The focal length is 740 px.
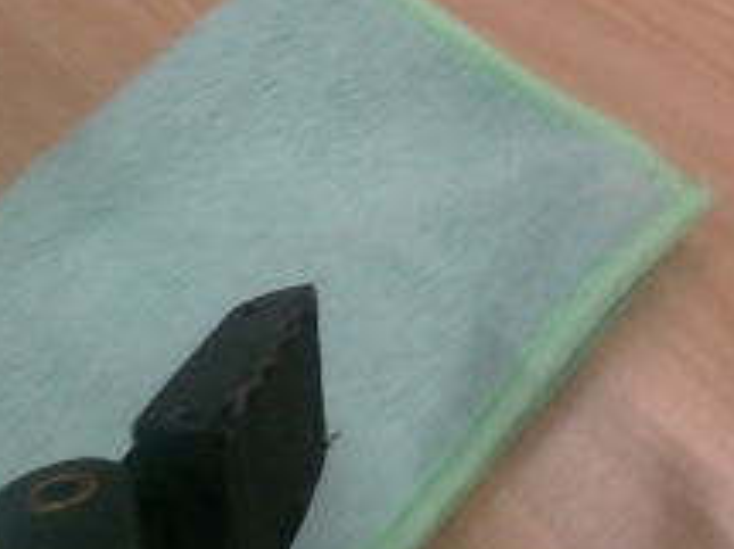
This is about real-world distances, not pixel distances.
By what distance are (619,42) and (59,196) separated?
0.135m

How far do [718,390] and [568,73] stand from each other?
0.084 meters

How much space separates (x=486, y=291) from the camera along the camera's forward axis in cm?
14.8

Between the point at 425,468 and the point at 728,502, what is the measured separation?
0.182 feet

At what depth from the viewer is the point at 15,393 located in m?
0.158

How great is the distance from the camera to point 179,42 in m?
0.190

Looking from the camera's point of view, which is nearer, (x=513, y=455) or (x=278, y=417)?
(x=278, y=417)

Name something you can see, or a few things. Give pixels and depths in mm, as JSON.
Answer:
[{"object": "cloth", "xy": [322, 206], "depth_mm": 164}]

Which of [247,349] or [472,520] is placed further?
[472,520]

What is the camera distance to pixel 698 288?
5.64 inches

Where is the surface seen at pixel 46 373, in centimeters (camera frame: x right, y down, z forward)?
(-6.3, 2.0, 15.9)

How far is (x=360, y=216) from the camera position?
0.161 m

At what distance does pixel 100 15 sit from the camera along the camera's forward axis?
8.34 inches

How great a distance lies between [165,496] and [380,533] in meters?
0.071

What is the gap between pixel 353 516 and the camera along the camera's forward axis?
135mm

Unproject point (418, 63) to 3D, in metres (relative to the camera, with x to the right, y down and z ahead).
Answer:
(0.012, -0.049, 0.174)

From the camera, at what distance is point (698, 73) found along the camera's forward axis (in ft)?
0.550

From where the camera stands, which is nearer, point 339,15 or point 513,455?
point 513,455
